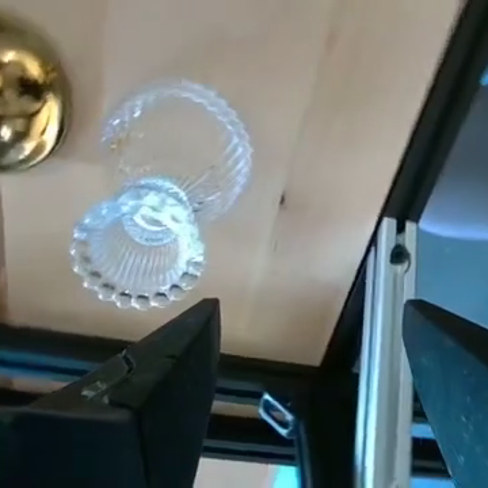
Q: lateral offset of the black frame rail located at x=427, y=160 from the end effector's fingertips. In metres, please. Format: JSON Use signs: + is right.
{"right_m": 0.07}
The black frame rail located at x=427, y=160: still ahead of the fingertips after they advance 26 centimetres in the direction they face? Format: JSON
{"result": false}
